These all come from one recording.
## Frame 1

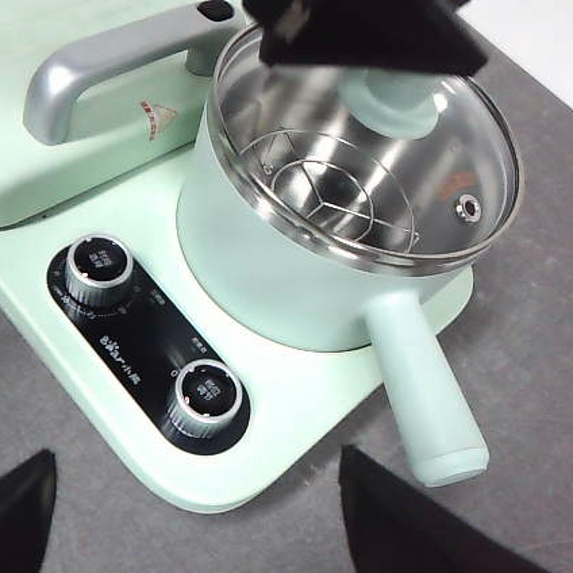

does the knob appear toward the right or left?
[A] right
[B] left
[B] left
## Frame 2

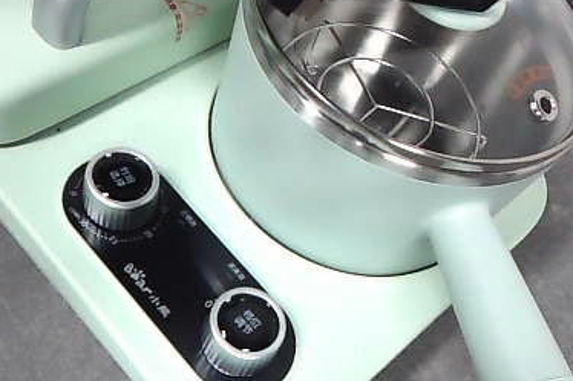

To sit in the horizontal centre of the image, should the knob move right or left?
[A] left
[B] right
[B] right
